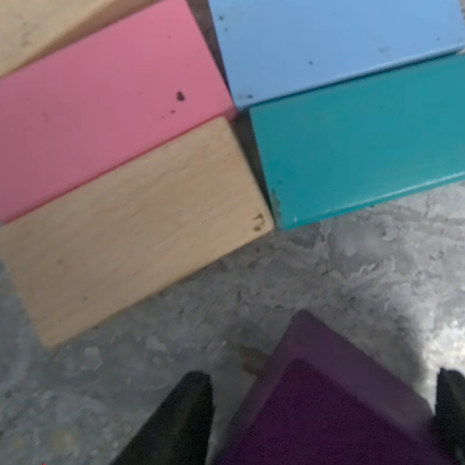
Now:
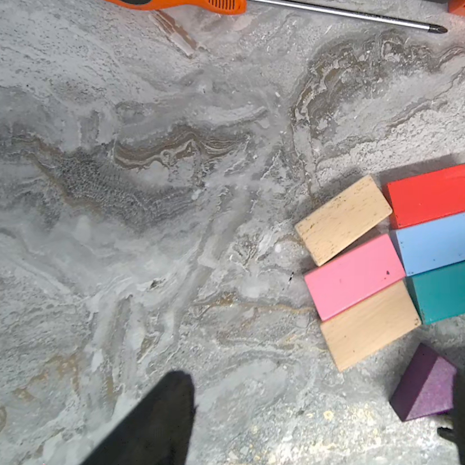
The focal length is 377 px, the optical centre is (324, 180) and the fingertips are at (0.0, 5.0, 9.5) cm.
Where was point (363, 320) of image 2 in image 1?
[112, 219]
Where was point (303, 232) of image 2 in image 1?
out of view
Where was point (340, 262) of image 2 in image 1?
[49, 71]
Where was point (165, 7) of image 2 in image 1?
out of view
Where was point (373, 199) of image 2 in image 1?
out of view
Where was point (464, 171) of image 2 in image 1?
out of view
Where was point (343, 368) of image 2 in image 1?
[51, 342]
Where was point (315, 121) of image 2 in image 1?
out of view
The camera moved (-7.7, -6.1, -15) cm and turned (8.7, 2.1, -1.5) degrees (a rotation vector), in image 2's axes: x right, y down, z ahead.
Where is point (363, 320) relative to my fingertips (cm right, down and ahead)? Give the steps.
Same point in image 1: (112, 219)
Lens distortion: small
With the camera's turn undone = (112, 219) rotated by (-8.7, -2.1, 1.5) degrees = (86, 274)
Parallax in x = 86 − 363 = -277 px
Pixels from centre = 86 − 324 = -238 px
Depth = (focal length × move right − pixels from centre × move ahead) / parallax = (377 × (-7.7) − (-238) × (-15)) / (-277) = (-2902.9 − 3570) / (-277) = -6472.9 / (-277) = 23.4 cm
Right of the camera ≈ 2.4 cm
Down from the camera ≈ 8.1 cm
From the fingertips = (right, down, depth) − fingertips = (2.4, 8.1, 23.4) − (0.0, 5.0, 9.5) = (2.4, 3.1, 13.9) cm
Between the fingers? no
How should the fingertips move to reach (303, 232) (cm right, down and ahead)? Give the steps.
Same point in image 1: out of view, so can't triangulate
Estimated depth ≈ 23.9 cm
Right of the camera ≈ -1.3 cm
Down from the camera ≈ 3.1 cm
From the fingertips = (right, down, depth) − fingertips = (-1.3, 3.1, 23.9) − (0.0, 5.0, 9.5) = (-1.3, -1.9, 14.4) cm
Between the fingers? no
